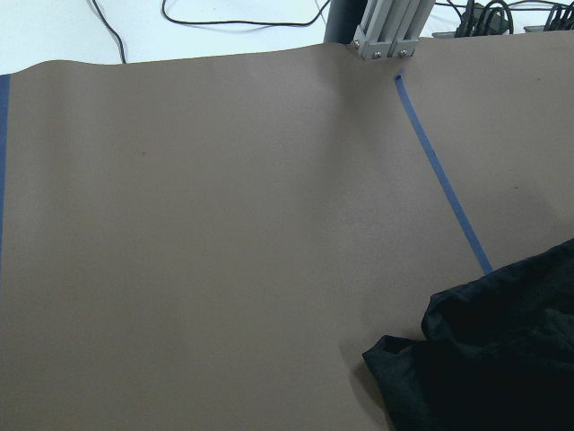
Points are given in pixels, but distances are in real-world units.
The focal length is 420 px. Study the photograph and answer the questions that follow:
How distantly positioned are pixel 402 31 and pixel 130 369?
1.373 ft

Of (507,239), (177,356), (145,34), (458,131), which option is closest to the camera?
(177,356)

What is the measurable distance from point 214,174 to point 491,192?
27.1 cm

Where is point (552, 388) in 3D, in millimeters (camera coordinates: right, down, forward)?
(201, 129, 315)

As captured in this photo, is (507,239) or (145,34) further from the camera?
(145,34)

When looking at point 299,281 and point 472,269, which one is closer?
point 299,281

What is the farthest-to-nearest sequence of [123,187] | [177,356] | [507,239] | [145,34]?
1. [145,34]
2. [507,239]
3. [123,187]
4. [177,356]

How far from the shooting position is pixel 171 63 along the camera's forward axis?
0.44 meters

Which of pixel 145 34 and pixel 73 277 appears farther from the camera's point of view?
pixel 145 34

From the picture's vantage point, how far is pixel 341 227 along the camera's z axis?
0.37 meters

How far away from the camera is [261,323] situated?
32.6 centimetres

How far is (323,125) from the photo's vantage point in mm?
426

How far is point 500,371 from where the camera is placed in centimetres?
32.3

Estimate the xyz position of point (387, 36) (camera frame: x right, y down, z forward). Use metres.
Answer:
(0.108, -0.196, 0.450)

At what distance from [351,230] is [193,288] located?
14.6cm

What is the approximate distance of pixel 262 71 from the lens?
450 mm

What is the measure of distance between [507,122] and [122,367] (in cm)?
45.0

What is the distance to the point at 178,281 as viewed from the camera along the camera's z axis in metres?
0.33

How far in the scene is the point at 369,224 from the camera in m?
0.38

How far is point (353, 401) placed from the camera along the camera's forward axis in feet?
1.01

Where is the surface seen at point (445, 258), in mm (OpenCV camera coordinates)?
(141, 36, 373)

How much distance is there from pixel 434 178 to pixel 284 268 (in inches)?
7.09

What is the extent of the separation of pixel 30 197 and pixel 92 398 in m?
0.17
